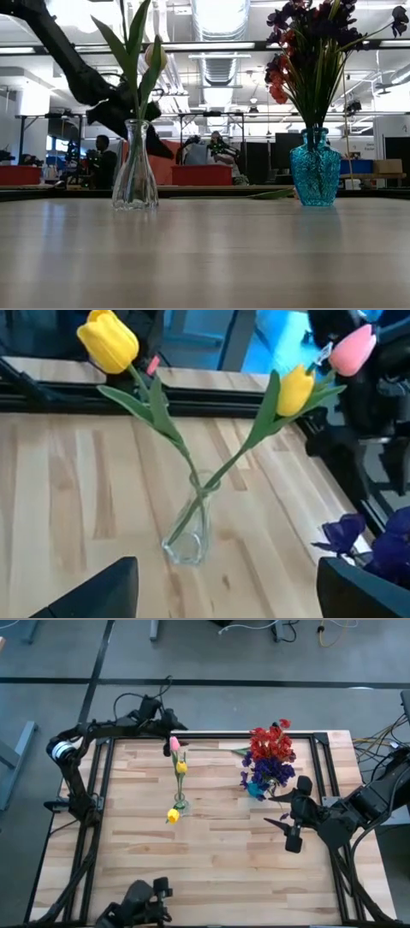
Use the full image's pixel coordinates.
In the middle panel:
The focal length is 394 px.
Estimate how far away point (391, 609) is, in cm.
7.5
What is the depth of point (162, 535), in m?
0.544
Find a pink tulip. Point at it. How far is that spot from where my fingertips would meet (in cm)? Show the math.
Where the fingertips would meet: at (238, 577), depth ≈ 10.9 cm
Pink tulip: at (355, 348), depth ≈ 37.0 cm
Forward = object depth - fingertip depth = 37.0 - 10.9 = 26.1 cm
Right of the fingertips ≈ 13.6 cm
Down from the fingertips ≈ -17.2 cm
Distance = sqrt(forward^2 + right^2 + down^2) = sqrt(26.1^2 + 13.6^2 + (-17.2)^2) = 34.1 cm
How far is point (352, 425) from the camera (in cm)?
53.0
